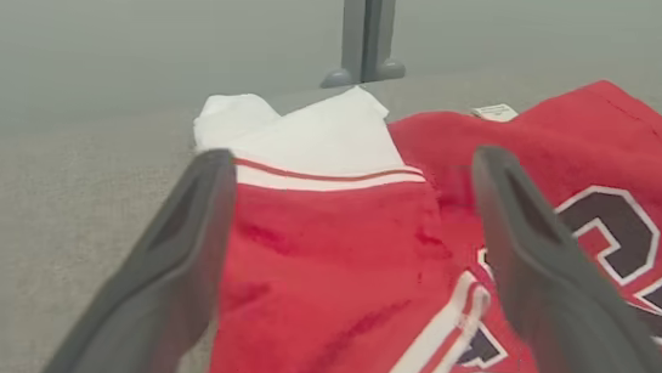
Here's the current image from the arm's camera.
Along the viewing direction, how far away is point (272, 317)?
21.7 cm.

How far is point (150, 307) from me, looking through this camera?
7.7 cm.

Give the depth of point (63, 283) relative to the camera.
25.6 cm.

please estimate depth for point (507, 55)
81.1 cm.

Distance of point (521, 83) from the lens?
44.0 cm.

Point (384, 227) vs point (158, 337): is the first one nearer the camera?
No.

